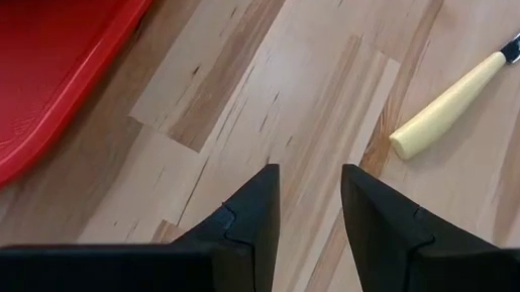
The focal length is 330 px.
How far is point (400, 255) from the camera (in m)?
0.06
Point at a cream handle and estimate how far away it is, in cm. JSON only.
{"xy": [427, 126], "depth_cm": 20.0}
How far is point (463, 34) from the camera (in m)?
0.23
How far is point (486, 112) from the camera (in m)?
0.22
